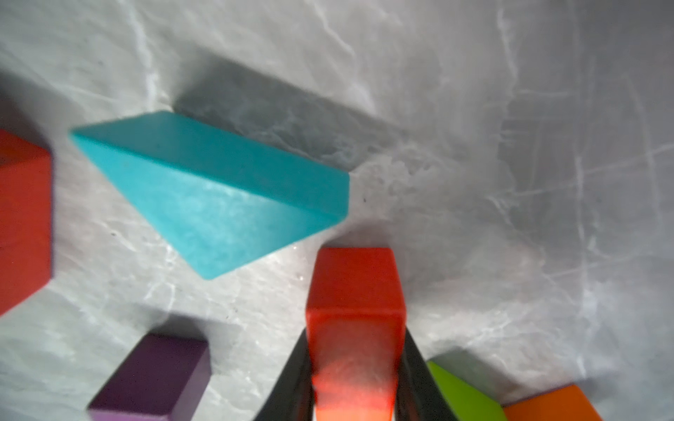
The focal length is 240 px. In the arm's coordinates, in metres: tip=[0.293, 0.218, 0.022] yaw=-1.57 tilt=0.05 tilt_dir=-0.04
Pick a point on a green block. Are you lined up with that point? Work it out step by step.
Green block: at (474, 407)
Spot straight below the gripper: (344, 341)
Error right in the picture ≈ 0.067 m
Error up in the picture ≈ -0.052 m
Picture right, in the arm's axes = (cos(yaw), sin(yaw)) = (cos(-1.57), sin(-1.57)) = (0.001, -1.000)
Picture up, in the arm's axes = (-sin(yaw), cos(yaw)) = (1.000, 0.001)
Move = error right × picture right + error up × picture up = 0.067 × (0.001, -1.000) + (-0.052) × (1.000, 0.001) = (-0.052, -0.067) m
Goal = tip + move = (0.293, 0.218) + (-0.052, -0.067) = (0.241, 0.151) m
Distance to move = √((-0.052)² + (-0.067)²) = 0.085 m
Lined up (within 0.02 m)? 0.085 ≥ 0.02, so no
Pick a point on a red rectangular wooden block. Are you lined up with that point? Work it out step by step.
Red rectangular wooden block: at (356, 314)
Spot straight below the gripper: (344, 341)
Error right in the picture ≈ 0.003 m
Error up in the picture ≈ 0.031 m
Picture right, in the arm's axes = (cos(yaw), sin(yaw)) = (cos(-1.57), sin(-1.57)) = (0.001, -1.000)
Picture up, in the arm's axes = (-sin(yaw), cos(yaw)) = (1.000, 0.001)
Move = error right × picture right + error up × picture up = 0.003 × (0.001, -1.000) + 0.031 × (1.000, 0.001) = (0.031, -0.003) m
Goal = tip + move = (0.293, 0.218) + (0.031, -0.003) = (0.324, 0.215) m
Distance to move = √(0.031² + (-0.003)²) = 0.031 m
Lined up (within 0.02 m)? 0.031 ≥ 0.02, so no
